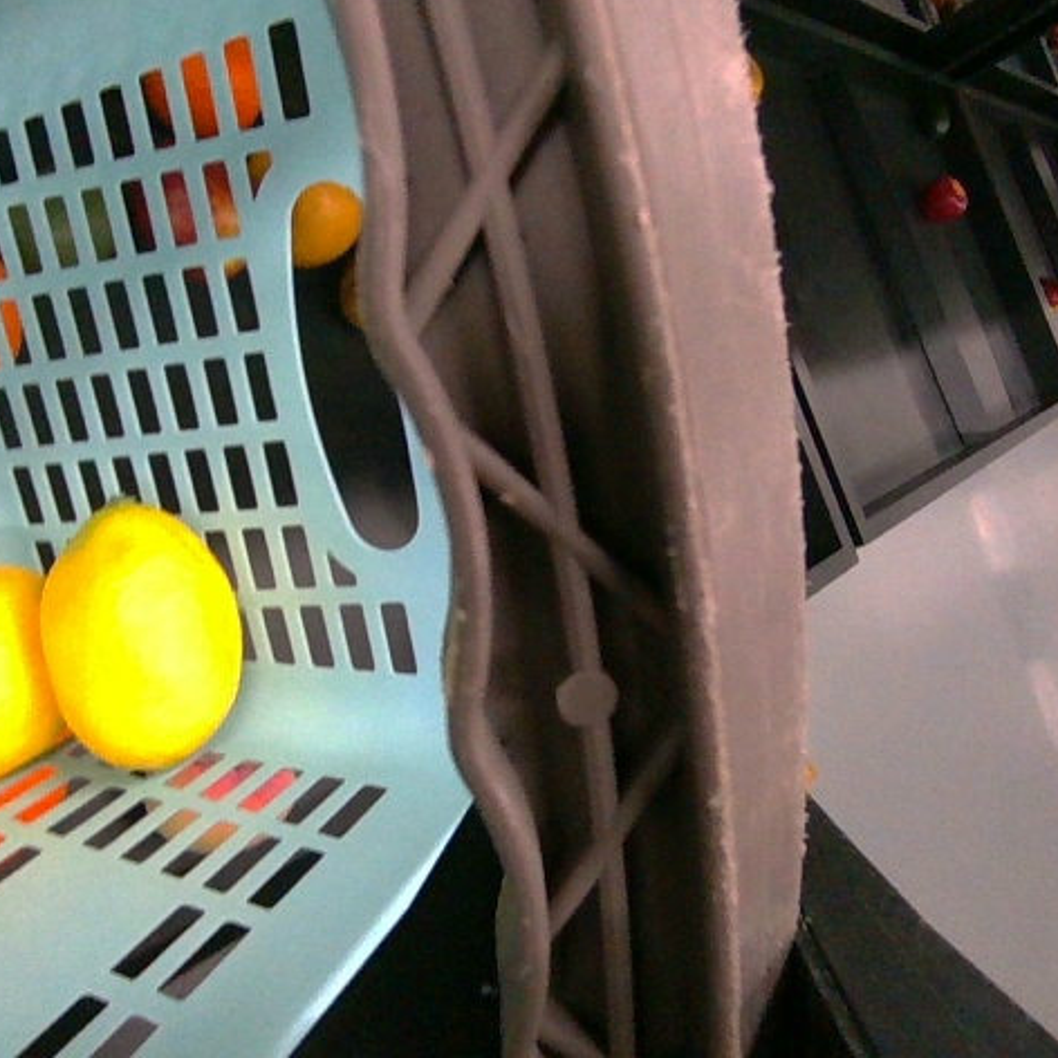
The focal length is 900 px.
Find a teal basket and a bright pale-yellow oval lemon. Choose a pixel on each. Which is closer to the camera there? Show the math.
Teal basket: pixel (81, 906), depth: about 23.6 cm
Bright pale-yellow oval lemon: pixel (142, 630), depth: about 26.3 cm
Comparison: 23.6 < 26.3
Closer: teal basket
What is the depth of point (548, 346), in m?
0.067
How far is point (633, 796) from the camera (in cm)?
6.8
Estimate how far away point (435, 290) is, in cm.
6.5
